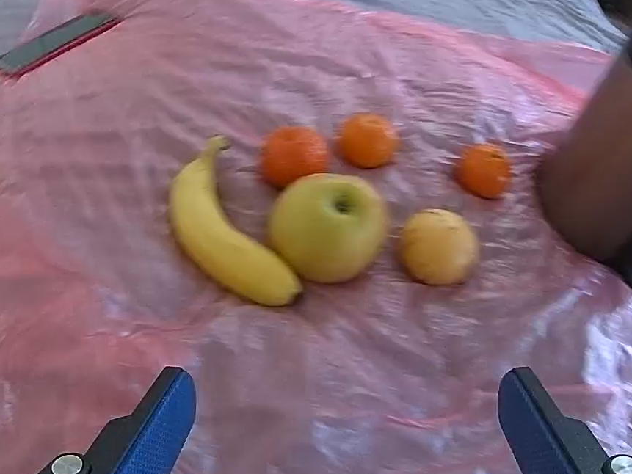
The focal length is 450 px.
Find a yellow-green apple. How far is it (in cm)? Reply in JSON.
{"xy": [329, 227], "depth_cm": 25.5}
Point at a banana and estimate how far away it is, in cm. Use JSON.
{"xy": [225, 232], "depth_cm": 26.3}
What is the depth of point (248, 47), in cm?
38.8
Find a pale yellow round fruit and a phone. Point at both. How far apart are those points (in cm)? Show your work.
Pale yellow round fruit: pixel (440, 247), depth ≈ 28.2 cm
Phone: pixel (58, 44), depth ≈ 40.5 cm
Difference across the image ≈ 45.6 cm
Depth difference = 40.5 - 28.2 = 12.3 cm
Total distance = √(difference across the image² + depth difference²) = √(45.6² + 12.3²) = 47.2 cm
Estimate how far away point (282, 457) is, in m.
0.19
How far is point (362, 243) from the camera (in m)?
0.26
